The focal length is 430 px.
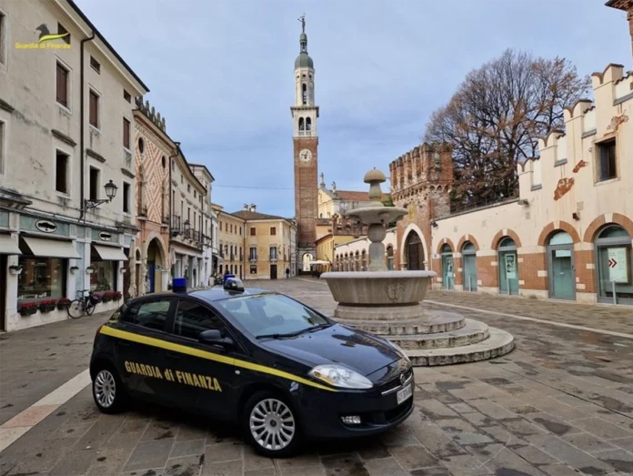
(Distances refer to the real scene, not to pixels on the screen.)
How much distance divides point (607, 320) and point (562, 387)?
8.13m

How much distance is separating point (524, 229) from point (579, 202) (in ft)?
11.1

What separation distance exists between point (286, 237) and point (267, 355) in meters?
68.1

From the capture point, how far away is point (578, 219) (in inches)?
674

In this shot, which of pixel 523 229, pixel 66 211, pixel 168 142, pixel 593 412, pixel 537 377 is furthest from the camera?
pixel 168 142

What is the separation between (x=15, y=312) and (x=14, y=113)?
570 centimetres

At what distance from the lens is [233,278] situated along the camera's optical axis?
5.35 m

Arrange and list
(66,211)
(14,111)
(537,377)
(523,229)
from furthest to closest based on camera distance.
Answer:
1. (523,229)
2. (66,211)
3. (14,111)
4. (537,377)

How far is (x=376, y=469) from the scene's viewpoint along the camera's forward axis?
3.52 meters

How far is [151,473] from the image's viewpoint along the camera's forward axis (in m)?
3.54

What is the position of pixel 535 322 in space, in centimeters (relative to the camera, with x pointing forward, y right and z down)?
(1204, 619, 239)

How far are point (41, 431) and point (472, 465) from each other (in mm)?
4370

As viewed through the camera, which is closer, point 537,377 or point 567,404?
point 567,404

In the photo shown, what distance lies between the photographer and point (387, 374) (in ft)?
12.9

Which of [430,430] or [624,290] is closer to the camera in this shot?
[430,430]

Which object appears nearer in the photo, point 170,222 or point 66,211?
point 66,211

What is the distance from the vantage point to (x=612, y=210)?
51.5 feet

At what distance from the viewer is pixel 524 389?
569 centimetres

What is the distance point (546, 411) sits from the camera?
4.79 m

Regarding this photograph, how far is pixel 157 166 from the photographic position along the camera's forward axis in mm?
25953

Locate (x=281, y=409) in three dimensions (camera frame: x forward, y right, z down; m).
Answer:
(3.78, -0.31, 1.52)

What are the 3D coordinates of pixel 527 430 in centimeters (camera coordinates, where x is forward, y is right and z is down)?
(428, 213, 193)

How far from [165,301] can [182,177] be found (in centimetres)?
2960
